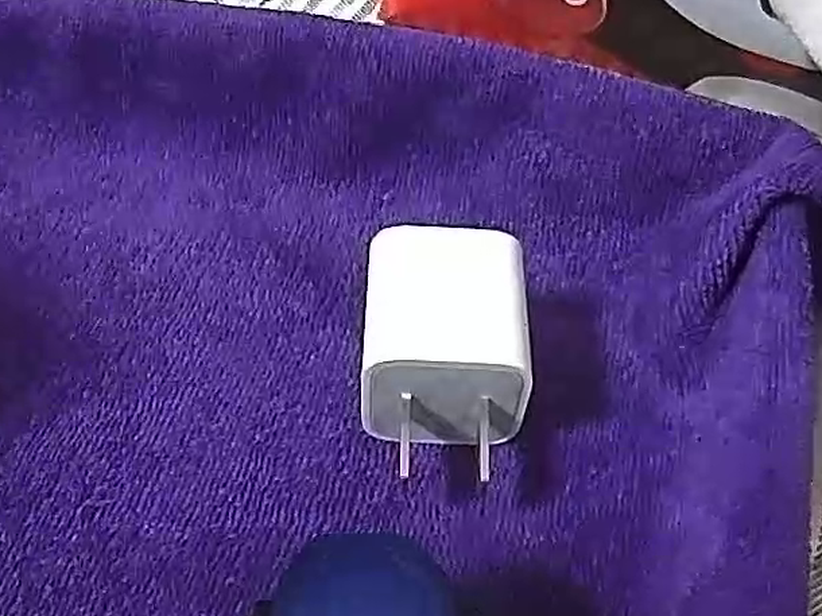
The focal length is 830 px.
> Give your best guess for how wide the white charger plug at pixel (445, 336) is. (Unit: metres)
0.026 m.
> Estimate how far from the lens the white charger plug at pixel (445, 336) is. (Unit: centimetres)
12.7 cm.
